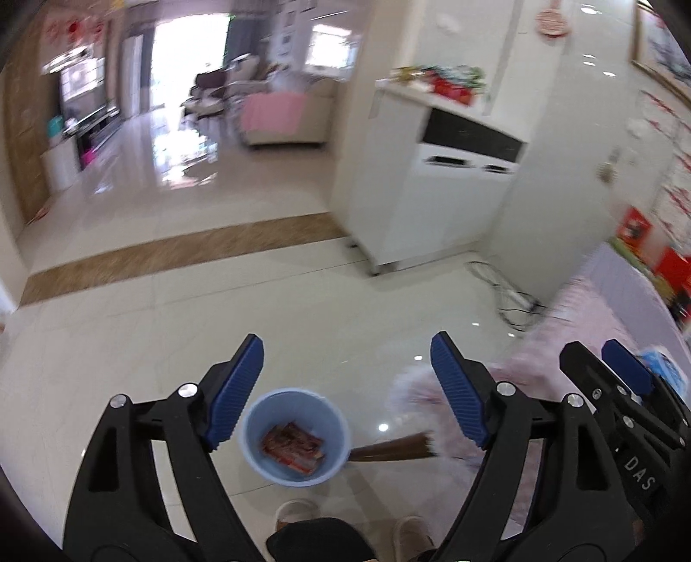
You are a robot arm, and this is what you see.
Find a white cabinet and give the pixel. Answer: (432, 195)
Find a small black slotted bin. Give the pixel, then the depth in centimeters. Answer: There isn't a small black slotted bin in this view.
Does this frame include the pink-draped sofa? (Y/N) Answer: Y
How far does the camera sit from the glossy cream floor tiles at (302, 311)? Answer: 105.6 cm, roughly.
